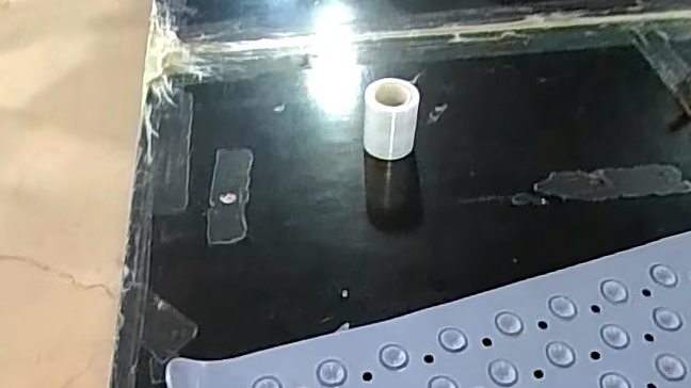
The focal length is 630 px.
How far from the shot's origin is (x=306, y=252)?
56.7 centimetres

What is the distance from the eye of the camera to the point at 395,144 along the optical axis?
622 millimetres

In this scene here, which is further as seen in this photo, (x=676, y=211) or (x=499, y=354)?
(x=676, y=211)

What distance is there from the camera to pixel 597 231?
57.8cm

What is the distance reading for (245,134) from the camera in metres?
0.665

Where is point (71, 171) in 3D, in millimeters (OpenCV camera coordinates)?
(-752, -63, 1743)

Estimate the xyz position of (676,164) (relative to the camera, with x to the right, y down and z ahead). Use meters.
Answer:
(0.337, -0.030, 0.645)

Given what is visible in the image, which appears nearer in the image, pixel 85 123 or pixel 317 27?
pixel 317 27

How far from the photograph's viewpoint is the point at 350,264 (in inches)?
21.73

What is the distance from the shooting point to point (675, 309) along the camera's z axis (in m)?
0.518

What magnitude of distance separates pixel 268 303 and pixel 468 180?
22.9 cm

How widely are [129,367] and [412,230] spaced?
0.864 ft

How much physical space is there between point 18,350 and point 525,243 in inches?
50.04

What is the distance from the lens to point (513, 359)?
0.484 m

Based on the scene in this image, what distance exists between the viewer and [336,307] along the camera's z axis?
51.8cm

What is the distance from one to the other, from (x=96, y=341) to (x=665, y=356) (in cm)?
128.1

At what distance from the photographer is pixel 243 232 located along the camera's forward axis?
580mm

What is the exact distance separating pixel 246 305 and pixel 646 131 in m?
0.454

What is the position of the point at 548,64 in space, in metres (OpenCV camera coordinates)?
(0.243, -0.155, 0.758)

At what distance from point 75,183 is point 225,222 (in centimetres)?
128.8

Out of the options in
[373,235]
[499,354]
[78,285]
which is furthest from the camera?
[78,285]

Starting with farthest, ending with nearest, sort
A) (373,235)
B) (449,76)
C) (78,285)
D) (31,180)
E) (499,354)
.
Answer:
1. (31,180)
2. (78,285)
3. (449,76)
4. (373,235)
5. (499,354)

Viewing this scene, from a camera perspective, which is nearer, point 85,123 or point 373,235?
point 373,235
